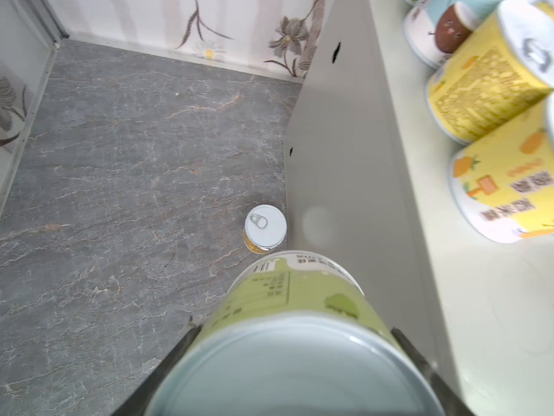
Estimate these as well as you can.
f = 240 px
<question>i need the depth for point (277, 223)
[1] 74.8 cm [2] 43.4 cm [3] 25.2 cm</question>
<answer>2</answer>
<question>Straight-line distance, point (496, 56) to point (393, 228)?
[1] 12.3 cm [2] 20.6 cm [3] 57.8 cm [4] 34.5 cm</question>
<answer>1</answer>
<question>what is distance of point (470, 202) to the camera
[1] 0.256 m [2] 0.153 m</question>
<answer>2</answer>
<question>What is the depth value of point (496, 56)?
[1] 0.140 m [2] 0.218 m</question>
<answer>1</answer>
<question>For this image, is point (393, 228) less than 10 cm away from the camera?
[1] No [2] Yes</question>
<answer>1</answer>
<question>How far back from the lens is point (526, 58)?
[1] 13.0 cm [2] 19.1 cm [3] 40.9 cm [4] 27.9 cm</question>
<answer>1</answer>
